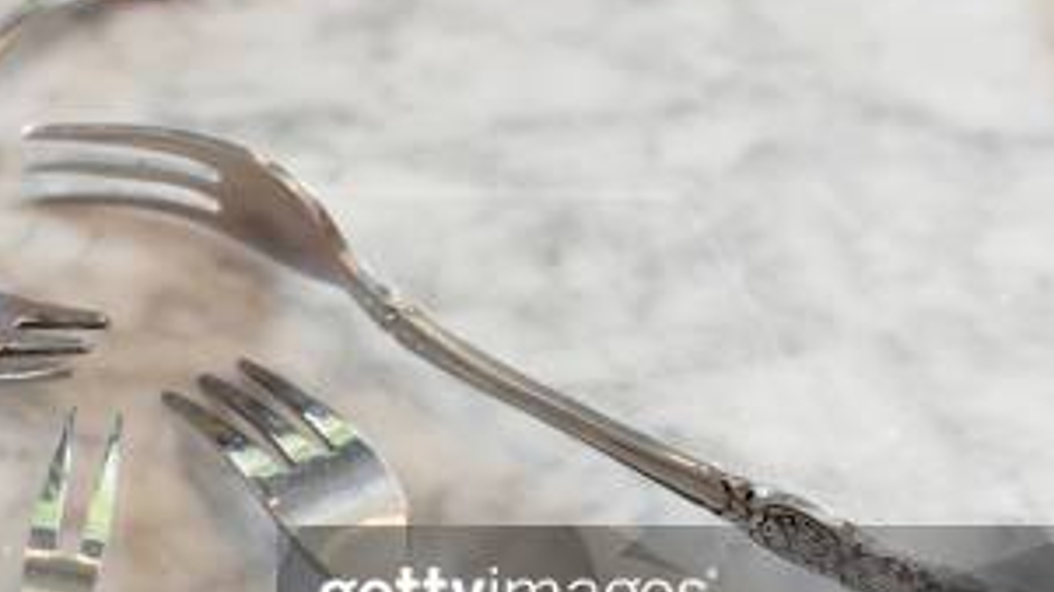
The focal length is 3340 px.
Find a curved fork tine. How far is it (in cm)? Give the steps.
Position in the image: (148, 141)
Opposite edges: (26, 127), (257, 155)
Size in pixels = √((257 - 26)² + (155 - 127)²) = 233 px
Real size ≈ 3.0 cm
Distance from the camera = focal length × real size / size in pixels = 3340 × 3.0 / 233 = 43.0 cm
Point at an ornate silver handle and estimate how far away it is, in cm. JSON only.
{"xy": [828, 544], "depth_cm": 38.7}
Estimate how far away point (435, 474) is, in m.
0.407
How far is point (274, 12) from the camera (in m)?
0.467
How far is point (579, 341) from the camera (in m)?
0.422
